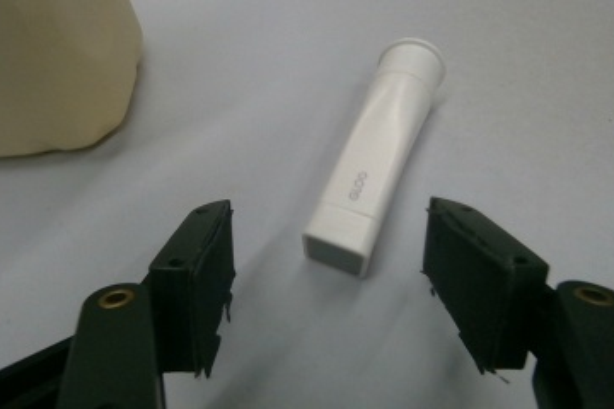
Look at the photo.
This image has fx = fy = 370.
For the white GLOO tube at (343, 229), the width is 2 centimeters.
